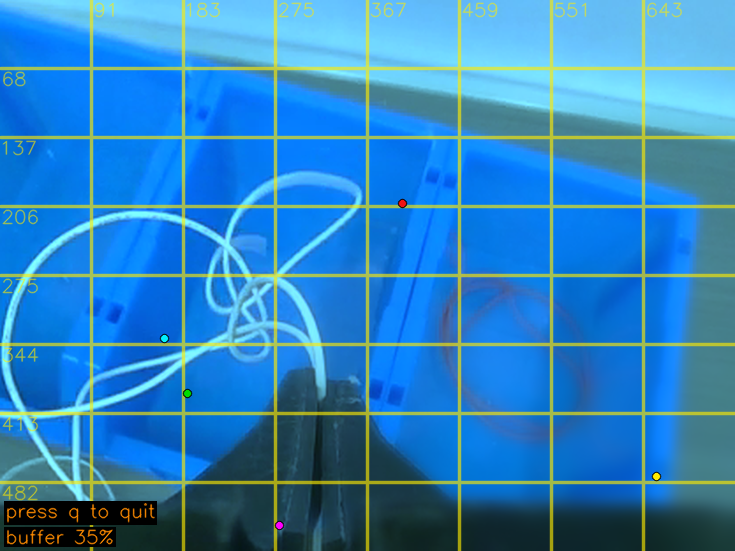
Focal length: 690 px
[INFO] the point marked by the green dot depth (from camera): 0.446 m
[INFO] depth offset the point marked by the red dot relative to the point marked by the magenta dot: 0.410 m
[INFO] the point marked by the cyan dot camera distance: 0.432 m
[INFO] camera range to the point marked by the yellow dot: 0.353 m
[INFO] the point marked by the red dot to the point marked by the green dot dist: 0.194 m
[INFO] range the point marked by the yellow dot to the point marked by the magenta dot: 0.332 m
